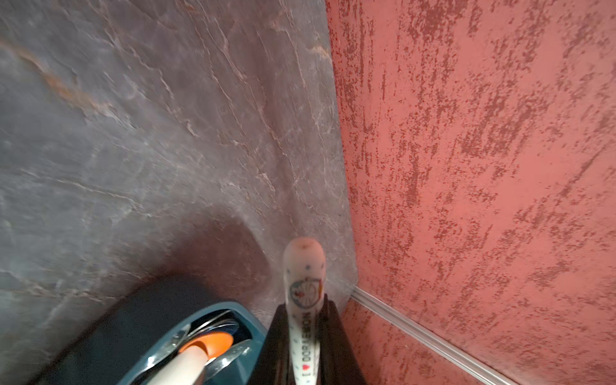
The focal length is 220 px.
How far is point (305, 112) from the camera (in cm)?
27.4
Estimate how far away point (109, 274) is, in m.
0.15
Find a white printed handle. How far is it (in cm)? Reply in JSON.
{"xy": [304, 257], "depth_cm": 8.0}
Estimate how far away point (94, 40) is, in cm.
11.7
